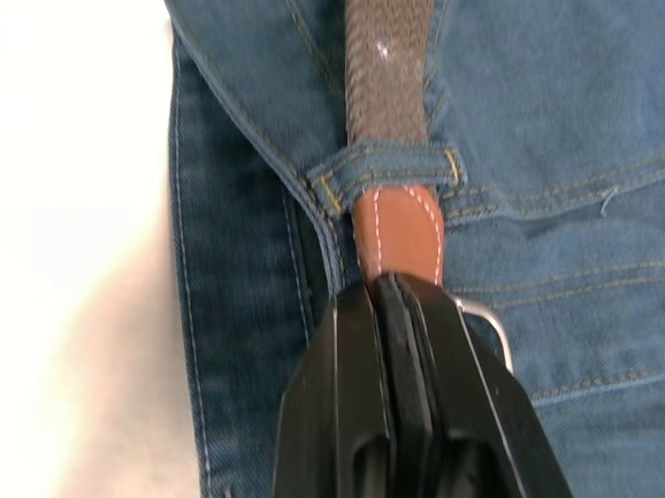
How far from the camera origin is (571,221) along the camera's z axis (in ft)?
0.48

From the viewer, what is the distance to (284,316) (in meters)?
0.13

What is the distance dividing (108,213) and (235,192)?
0.148 ft

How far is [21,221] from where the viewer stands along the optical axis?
5.75 inches

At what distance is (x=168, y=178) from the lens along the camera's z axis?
0.15m

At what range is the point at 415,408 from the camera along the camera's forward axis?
0.194 ft

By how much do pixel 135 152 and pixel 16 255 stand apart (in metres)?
0.05

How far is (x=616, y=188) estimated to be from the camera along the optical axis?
15.4cm

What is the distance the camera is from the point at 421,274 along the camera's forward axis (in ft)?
0.31

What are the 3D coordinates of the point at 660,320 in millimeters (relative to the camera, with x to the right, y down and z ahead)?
(105, 23, 143)

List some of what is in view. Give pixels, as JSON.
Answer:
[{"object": "buckle", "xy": [487, 326]}]

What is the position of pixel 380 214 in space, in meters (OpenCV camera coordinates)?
(0.010, -0.007, 0.097)

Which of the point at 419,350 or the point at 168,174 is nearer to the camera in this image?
the point at 419,350

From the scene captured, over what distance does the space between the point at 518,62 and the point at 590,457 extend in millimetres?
131

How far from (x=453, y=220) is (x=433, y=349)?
2.80 inches

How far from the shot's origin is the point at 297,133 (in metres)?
0.13

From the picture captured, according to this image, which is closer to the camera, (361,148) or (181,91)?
(361,148)
